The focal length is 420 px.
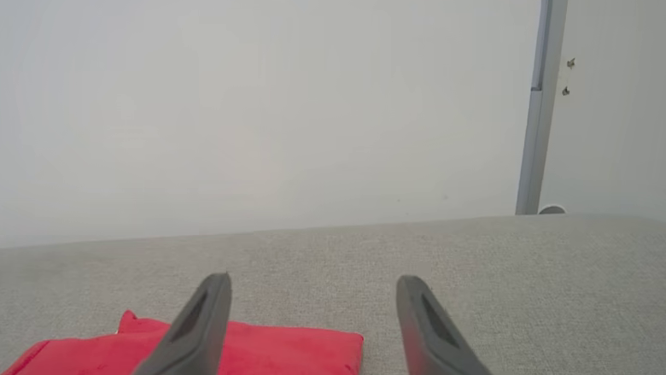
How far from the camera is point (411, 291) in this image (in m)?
0.10

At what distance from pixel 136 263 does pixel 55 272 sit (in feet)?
0.30

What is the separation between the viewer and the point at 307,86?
0.58 metres

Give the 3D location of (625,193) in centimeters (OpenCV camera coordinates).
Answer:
(44.7, 1.0, 66.6)

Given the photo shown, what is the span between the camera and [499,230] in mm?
427

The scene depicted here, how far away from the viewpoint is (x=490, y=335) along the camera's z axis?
0.931 feet

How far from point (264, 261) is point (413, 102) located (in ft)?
1.02

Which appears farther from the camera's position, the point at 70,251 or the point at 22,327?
the point at 70,251

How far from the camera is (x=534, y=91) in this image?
0.59 m

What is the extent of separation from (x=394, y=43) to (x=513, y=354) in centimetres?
41.3

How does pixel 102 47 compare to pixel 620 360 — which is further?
pixel 102 47

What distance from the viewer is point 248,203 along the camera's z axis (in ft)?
2.09

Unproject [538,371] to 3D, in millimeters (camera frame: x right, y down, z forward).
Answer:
(128, 114, 254)

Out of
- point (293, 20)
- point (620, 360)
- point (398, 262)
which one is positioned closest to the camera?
point (620, 360)

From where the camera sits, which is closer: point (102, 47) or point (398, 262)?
point (398, 262)

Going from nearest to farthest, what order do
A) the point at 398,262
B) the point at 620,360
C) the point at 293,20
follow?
1. the point at 620,360
2. the point at 398,262
3. the point at 293,20

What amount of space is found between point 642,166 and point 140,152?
2.436ft

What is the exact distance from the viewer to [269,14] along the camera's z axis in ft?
1.81

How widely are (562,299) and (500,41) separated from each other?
362 mm

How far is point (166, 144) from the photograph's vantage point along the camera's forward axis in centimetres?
60.7

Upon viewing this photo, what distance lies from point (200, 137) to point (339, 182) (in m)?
0.21

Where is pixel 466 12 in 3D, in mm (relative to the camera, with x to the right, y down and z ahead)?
(161, -210, 551)

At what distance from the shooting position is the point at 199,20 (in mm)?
553
